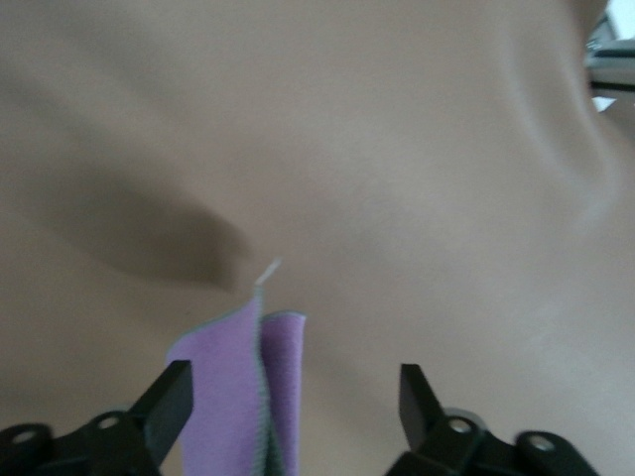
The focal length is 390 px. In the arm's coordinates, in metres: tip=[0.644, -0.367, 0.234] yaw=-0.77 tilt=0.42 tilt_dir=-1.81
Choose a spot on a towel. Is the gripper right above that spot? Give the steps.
Towel: at (233, 397)
Where the gripper would land: (256, 207)
Gap right in the picture ≈ -0.029 m
Gap up in the picture ≈ -0.029 m
Picture right, in the arm's axes = (cos(yaw), sin(yaw)) = (cos(-0.77), sin(-0.77)) = (0.718, -0.696)
Picture up, in the arm's axes = (-sin(yaw), cos(yaw)) = (0.696, 0.718)
Move = gap right · picture right + gap up · picture up = -0.029 · (0.718, -0.696) + (-0.029) · (0.696, 0.718) = (-0.041, -0.001) m
Target = tip + move = (0.644, -0.367) + (-0.041, -0.001) = (0.603, -0.368) m
Distance to move = √((-0.041)² + (-0.001)²) = 0.041 m
Lined up (within 0.02 m)? 0.041 ≥ 0.02, so no
